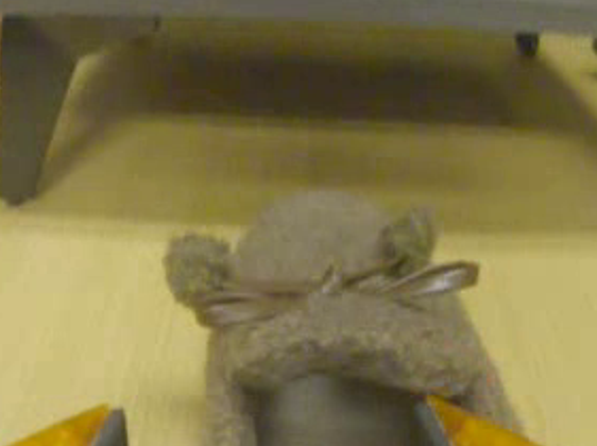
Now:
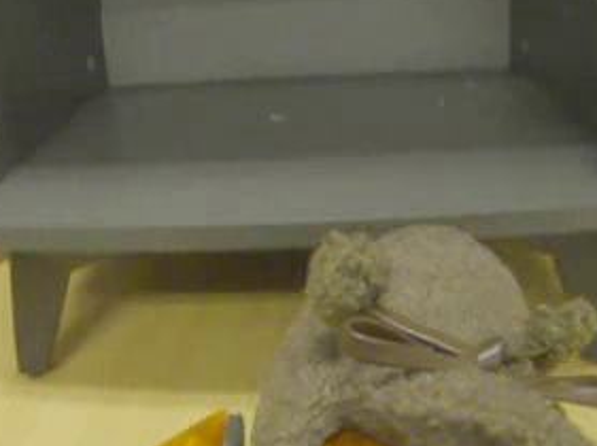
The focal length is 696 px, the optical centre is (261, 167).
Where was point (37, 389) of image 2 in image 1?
[17, 219]
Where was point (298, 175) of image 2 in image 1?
out of view
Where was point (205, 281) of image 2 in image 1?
[219, 106]
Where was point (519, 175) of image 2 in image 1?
out of view
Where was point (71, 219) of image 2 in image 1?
out of view
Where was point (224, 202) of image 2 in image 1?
out of view
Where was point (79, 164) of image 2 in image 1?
out of view
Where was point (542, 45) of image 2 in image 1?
out of view
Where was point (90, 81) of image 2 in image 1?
out of view
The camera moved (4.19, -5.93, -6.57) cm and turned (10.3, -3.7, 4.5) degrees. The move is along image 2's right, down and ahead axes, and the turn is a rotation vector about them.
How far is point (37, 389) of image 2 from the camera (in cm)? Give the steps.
Match in image 1: (17, 219)
Lens distortion: too large to triangulate
Depth by eye ≈ 38.0 cm
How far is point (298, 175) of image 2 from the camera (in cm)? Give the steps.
Match in image 1: out of view, so can't triangulate
Depth by eye ≈ 37.1 cm
